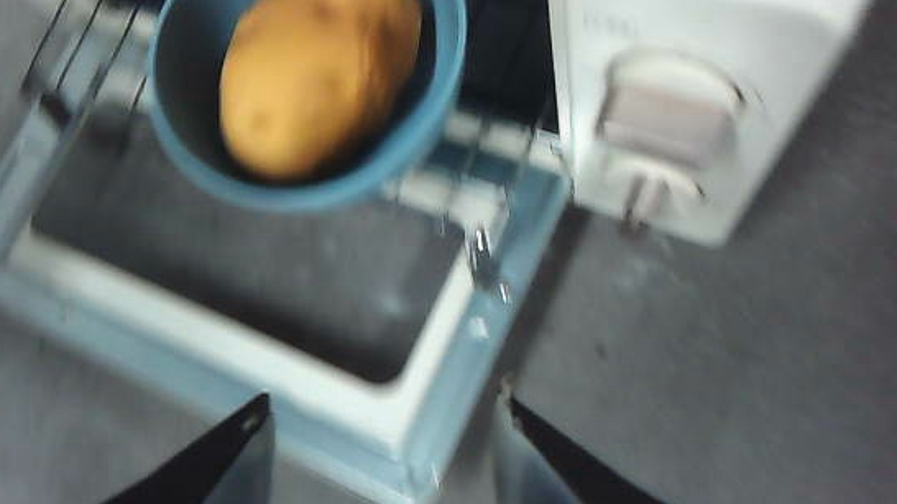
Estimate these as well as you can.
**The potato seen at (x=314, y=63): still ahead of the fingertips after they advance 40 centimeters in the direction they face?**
no

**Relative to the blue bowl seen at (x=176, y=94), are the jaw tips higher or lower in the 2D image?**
lower

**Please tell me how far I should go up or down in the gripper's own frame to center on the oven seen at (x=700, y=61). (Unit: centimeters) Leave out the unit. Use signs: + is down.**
-5.3

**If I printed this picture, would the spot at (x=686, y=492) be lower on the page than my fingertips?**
yes

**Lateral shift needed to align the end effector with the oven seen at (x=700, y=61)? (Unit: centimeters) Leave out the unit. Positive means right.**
8.2

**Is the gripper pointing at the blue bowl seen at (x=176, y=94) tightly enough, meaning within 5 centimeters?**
no

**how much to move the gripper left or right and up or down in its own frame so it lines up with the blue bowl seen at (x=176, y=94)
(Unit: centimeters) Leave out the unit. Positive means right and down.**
(-8.2, -3.1)

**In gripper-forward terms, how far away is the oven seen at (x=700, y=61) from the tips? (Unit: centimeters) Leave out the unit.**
8.2

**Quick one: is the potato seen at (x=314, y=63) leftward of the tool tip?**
yes

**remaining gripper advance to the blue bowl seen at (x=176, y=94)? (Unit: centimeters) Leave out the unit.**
18.4

